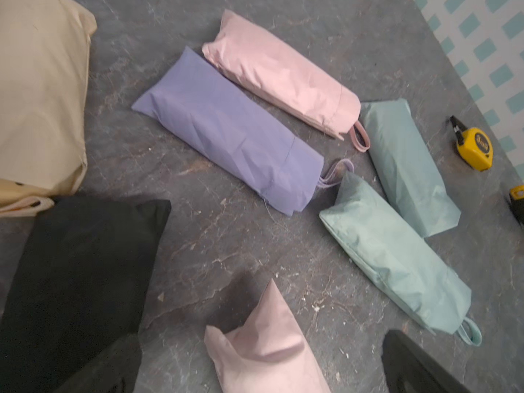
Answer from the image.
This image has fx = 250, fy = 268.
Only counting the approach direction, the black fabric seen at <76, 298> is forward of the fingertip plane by 4 cm.
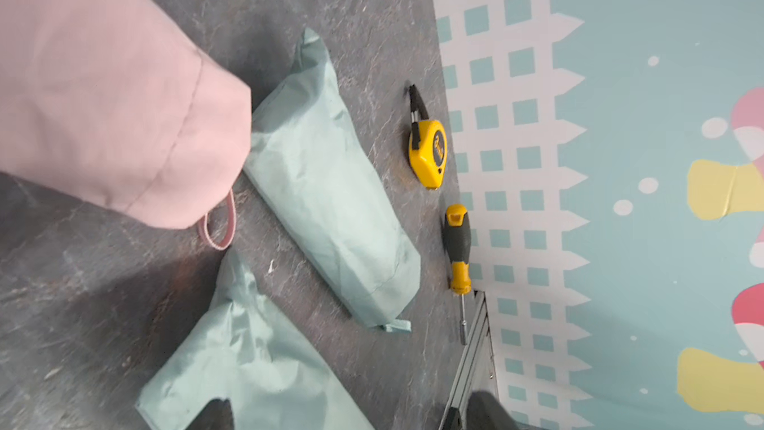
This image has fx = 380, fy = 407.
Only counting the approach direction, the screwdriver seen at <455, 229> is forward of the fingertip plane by 34 cm.
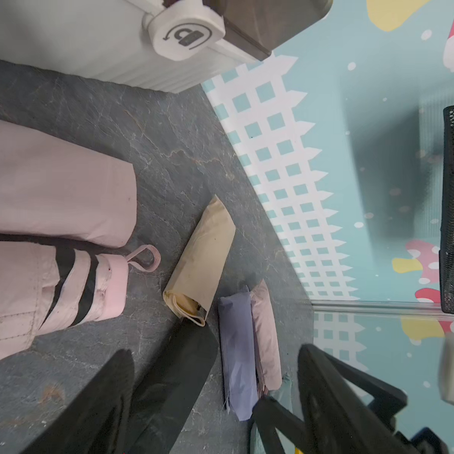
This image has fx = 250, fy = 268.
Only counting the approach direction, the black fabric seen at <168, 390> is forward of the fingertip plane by 9 cm.
